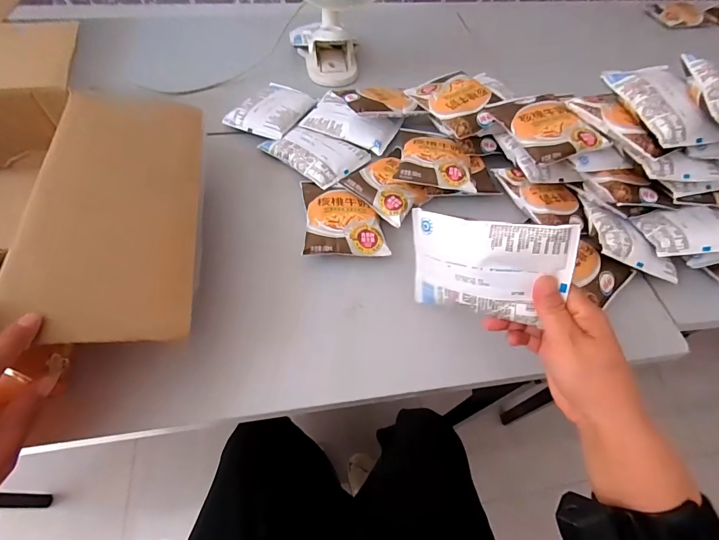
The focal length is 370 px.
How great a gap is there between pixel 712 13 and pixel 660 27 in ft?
0.493

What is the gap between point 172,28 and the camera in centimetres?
68.7

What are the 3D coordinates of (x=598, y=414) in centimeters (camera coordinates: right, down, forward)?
(17.2, 10.4, 26.3)

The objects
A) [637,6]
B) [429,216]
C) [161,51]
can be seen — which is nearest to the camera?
[429,216]

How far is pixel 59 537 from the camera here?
3.153ft

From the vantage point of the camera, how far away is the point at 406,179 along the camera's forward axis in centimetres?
44.5

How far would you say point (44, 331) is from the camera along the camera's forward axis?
0.266 m

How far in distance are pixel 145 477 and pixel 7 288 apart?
986mm

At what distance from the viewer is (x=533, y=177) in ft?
1.521

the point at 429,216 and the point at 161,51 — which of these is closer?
the point at 429,216

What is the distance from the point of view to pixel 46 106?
410 mm

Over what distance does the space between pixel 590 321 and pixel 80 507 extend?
1.309 meters

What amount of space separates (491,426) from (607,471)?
0.924 metres

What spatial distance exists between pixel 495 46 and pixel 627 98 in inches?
16.80

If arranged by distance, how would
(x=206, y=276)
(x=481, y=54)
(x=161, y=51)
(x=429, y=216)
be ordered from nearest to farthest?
(x=429, y=216)
(x=206, y=276)
(x=161, y=51)
(x=481, y=54)

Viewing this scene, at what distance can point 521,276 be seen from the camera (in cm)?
30.6

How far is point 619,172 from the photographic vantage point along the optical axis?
0.448m

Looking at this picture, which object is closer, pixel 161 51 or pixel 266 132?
pixel 266 132

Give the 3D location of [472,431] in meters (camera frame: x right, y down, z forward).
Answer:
(0.344, 0.491, 1.117)

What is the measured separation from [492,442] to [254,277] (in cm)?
96.3

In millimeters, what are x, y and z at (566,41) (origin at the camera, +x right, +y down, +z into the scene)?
(427, -470, 757)

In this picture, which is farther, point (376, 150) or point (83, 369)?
point (376, 150)

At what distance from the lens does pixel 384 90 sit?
545 mm
